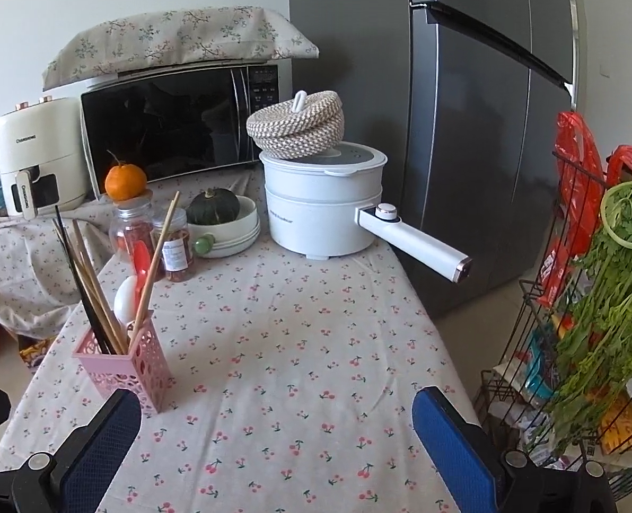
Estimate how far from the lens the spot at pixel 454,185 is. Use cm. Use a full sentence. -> The camera sees the spot at pixel 454,185 at a depth of 66.7 cm.
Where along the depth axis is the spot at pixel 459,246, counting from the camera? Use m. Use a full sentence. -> Relative to the camera, the spot at pixel 459,246 sits at a depth of 0.784 m.
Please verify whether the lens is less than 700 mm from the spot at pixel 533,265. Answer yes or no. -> No.
